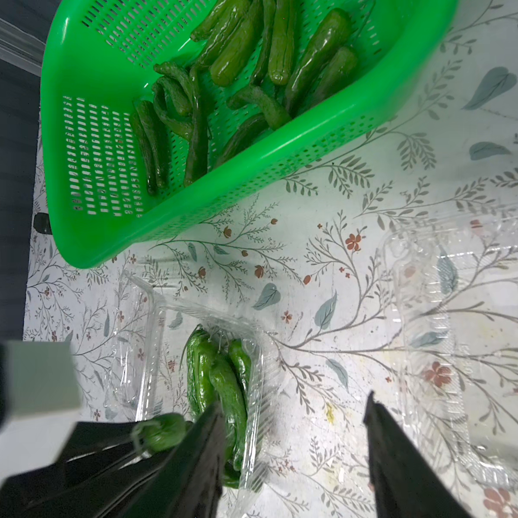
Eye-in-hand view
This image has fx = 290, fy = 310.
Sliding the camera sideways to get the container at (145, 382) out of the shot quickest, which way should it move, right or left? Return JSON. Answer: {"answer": "right"}
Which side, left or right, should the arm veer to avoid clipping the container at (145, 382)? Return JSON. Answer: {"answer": "right"}
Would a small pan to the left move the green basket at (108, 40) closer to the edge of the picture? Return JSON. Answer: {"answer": "no"}
